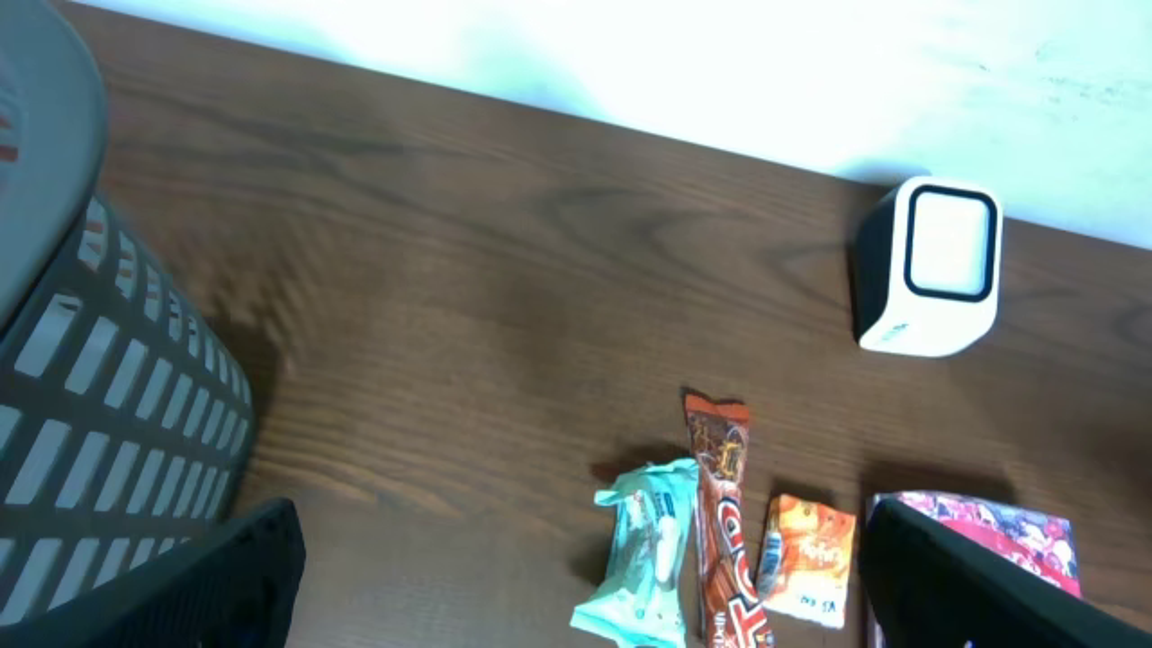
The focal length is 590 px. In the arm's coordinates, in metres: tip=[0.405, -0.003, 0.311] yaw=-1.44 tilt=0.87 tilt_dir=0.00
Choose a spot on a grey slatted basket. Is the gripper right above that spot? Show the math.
Grey slatted basket: at (126, 393)
Going straight down, the gripper lands at: (503, 562)
Error right in the image ≈ -0.157 m
Error up in the image ≈ 0.057 m
Image right, in the arm's axes = (cos(yaw), sin(yaw)) = (cos(-1.44), sin(-1.44)) = (0.130, -0.991)
Image up, in the arm's axes = (-sin(yaw), cos(yaw)) = (0.991, 0.130)
Move = error right · image right + error up · image up = -0.157 · (0.130, -0.991) + 0.057 · (0.991, 0.130) = (0.036, 0.163) m
Goal = tip + move = (0.405, -0.003) + (0.036, 0.163) = (0.441, 0.160) m
Distance to move = √(0.036² + 0.163²) = 0.167 m
Lined up (within 0.02 m)? 0.167 ≥ 0.02, so no
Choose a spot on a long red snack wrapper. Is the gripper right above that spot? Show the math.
Long red snack wrapper: at (722, 557)
Going straight down, the gripper lands at: (503, 562)
Error right in the image ≈ 0.142 m
Error up in the image ≈ 0.005 m
Image right, in the arm's axes = (cos(yaw), sin(yaw)) = (cos(-1.44), sin(-1.44)) = (0.130, -0.991)
Image up, in the arm's axes = (-sin(yaw), cos(yaw)) = (0.991, 0.130)
Move = error right · image right + error up · image up = 0.142 · (0.130, -0.991) + 0.005 · (0.991, 0.130) = (0.023, -0.140) m
Goal = tip + move = (0.405, -0.003) + (0.023, -0.140) = (0.428, -0.143) m
Distance to move = √(0.023² + (-0.140)²) = 0.142 m
Lined up (within 0.02 m)? 0.142 ≥ 0.02, so no
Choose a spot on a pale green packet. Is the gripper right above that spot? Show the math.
Pale green packet: at (630, 612)
Going straight down, the gripper lands at: (503, 562)
Error right in the image ≈ 0.076 m
Error up in the image ≈ -0.028 m
Image right, in the arm's axes = (cos(yaw), sin(yaw)) = (cos(-1.44), sin(-1.44)) = (0.130, -0.991)
Image up, in the arm's axes = (-sin(yaw), cos(yaw)) = (0.991, 0.130)
Move = error right · image right + error up · image up = 0.076 · (0.130, -0.991) + (-0.028) · (0.991, 0.130) = (-0.018, -0.079) m
Goal = tip + move = (0.405, -0.003) + (-0.018, -0.079) = (0.387, -0.082) m
Distance to move = √((-0.018)² + (-0.079)²) = 0.081 m
Lined up (within 0.02 m)? 0.081 ≥ 0.02, so no
